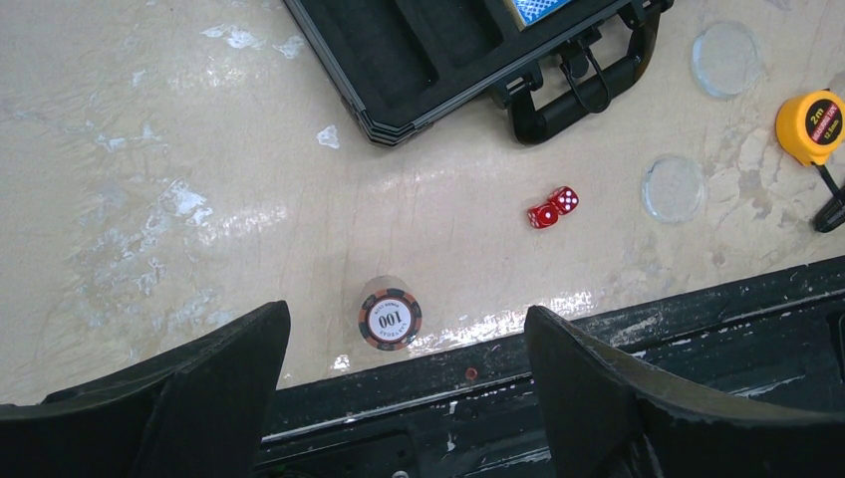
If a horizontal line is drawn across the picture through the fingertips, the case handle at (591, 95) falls above it.
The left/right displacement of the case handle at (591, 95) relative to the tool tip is 5.3 inches to the right.
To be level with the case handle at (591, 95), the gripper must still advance 8.8 inches.
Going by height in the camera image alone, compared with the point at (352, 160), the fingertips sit lower.
